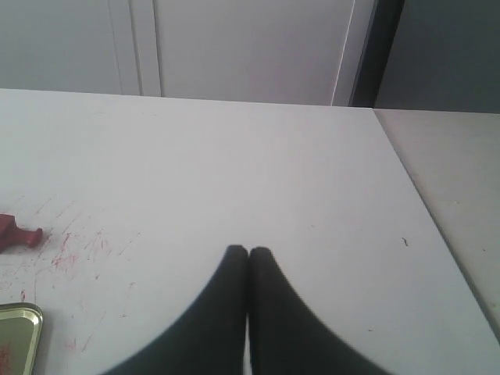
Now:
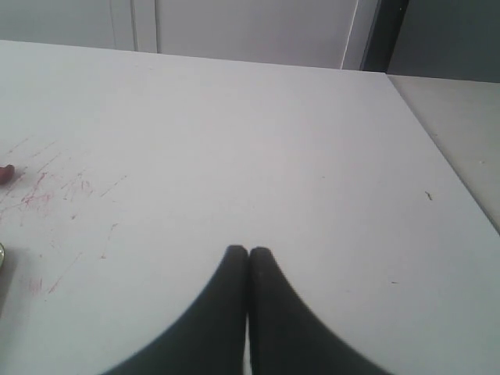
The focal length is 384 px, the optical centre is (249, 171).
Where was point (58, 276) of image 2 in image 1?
[88, 335]
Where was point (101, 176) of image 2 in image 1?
[117, 234]
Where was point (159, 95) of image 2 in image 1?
[164, 144]
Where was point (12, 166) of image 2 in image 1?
[40, 229]
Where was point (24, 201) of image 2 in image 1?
[54, 263]
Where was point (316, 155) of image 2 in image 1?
[306, 203]
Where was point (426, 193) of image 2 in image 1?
[403, 239]
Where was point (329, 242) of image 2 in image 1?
[316, 292]
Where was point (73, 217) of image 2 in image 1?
[96, 277]
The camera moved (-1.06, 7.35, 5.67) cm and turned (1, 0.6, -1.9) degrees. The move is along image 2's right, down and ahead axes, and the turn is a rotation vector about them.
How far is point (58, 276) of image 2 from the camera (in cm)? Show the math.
Match in image 1: (88, 335)
Lens distortion: small
Without the rotation = (88, 335) rotated by (-1, -0.6, 1.9) degrees = (76, 338)
Disparity in y = 338 - 276 = 62 px
Pixels from centre = 338 - 171 = 167 px
Depth = (focal length * move down - pixels from centre * move ahead) / disparity = (384 * 7.35 - 167 * 5.67) / 62 = (2822.4 - 946.89) / 62 = 1875.51 / 62 = 30.3 cm
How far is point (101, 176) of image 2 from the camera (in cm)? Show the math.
Match in image 1: (117, 234)
Lens distortion: small
Without the rotation = (117, 234) rotated by (-1, -0.6, 1.9) degrees = (110, 237)
Disparity in y = 237 - 176 = 61 px
Pixels from centre = 237 - 171 = 66 px
Depth = (focal length * move down - pixels from centre * move ahead) / disparity = (384 * 7.35 - 66 * 5.67) / 61 = (2822.4 - 374.22) / 61 = 2448.18 / 61 = 40.1 cm
